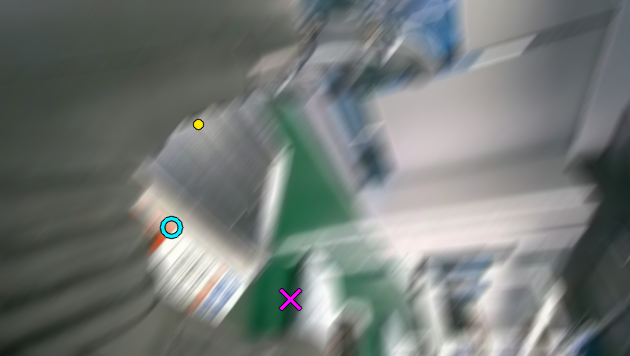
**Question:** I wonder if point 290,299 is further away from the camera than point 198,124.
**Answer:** yes

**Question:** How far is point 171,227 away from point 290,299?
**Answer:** 27.1 cm

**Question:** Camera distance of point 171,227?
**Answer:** 30.0 cm

